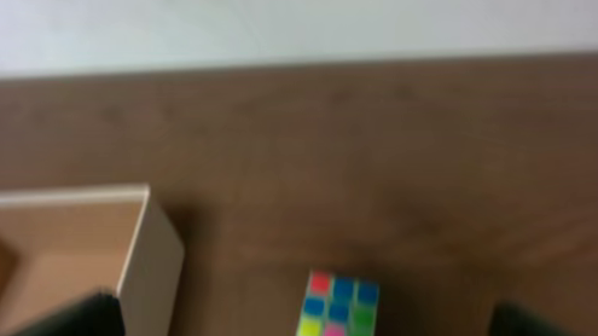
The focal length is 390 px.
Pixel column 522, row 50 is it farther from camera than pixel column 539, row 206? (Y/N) Y
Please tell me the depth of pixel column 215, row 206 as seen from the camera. 0.439 metres
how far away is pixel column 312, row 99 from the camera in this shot 0.550 metres
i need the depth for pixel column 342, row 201 0.429 metres
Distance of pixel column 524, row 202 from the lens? 0.407 metres
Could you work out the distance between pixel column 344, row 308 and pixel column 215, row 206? 0.205 metres
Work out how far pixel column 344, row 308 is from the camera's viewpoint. 0.291 metres
